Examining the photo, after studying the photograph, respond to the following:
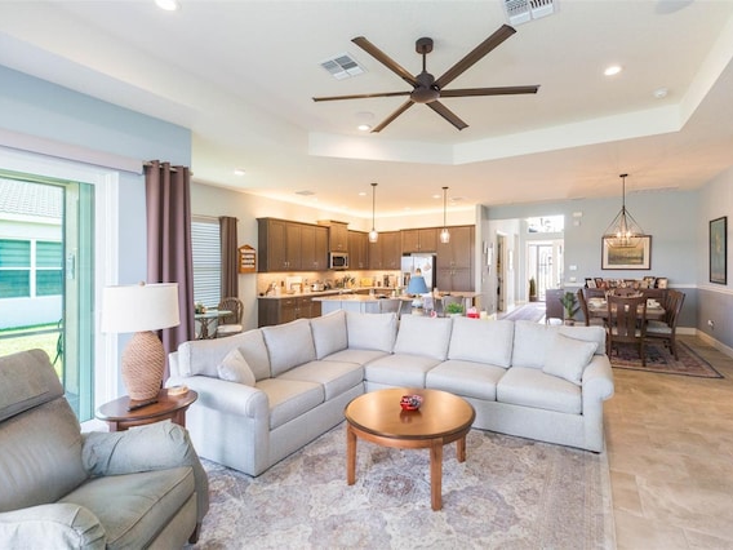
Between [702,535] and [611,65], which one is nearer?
[702,535]

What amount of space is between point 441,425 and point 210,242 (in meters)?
5.64

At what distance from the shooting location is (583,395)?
286 cm

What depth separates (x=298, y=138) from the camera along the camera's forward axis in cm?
463

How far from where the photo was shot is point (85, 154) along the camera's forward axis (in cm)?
305

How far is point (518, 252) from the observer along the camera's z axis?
13.5 meters

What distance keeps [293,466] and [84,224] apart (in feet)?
8.94

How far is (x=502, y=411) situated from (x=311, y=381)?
1.65 m

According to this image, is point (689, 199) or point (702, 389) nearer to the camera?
point (702, 389)

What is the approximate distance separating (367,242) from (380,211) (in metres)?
1.02

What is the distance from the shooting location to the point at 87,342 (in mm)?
3339

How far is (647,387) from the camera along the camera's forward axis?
13.7ft

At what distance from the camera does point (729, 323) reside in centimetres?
544

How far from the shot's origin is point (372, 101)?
151 inches

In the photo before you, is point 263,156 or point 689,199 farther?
point 689,199

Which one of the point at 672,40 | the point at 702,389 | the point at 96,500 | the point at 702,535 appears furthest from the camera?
the point at 702,389

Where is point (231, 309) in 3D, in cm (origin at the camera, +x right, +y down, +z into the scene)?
(-228, 58, 644)

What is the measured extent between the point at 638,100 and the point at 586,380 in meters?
2.90

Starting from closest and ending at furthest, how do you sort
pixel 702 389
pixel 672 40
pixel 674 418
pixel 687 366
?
pixel 672 40 → pixel 674 418 → pixel 702 389 → pixel 687 366

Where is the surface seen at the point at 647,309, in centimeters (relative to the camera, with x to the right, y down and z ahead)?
(417, 51, 542)

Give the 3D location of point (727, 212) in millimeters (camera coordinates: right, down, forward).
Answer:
(5572, -967, 5584)

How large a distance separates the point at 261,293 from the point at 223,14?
553 cm

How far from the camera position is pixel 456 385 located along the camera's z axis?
3325 mm
